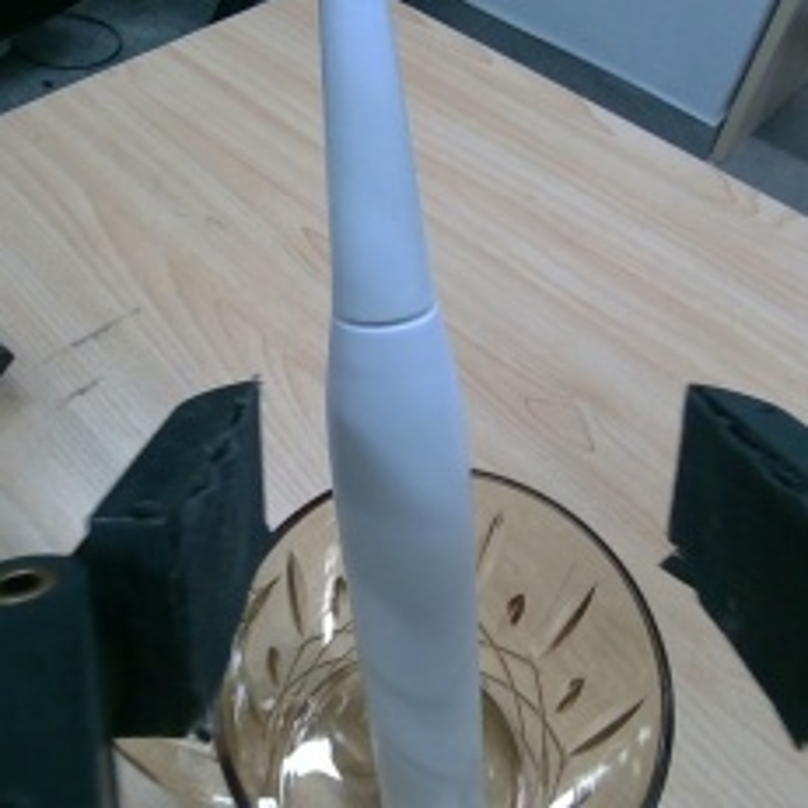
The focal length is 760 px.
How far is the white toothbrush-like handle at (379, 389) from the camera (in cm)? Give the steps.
Actual size: about 2.1 cm
Endpoints: (328, 393), (460, 383)
Apparent size = sqrt((460 - 328)^2 + (393 - 383)^2) = 132 px
Depth = focal length * actual size / apparent size = 760 * 2.1 / 132 = 12.1 cm
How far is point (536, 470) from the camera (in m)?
0.27
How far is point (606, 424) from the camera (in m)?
0.28
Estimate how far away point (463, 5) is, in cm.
148.0
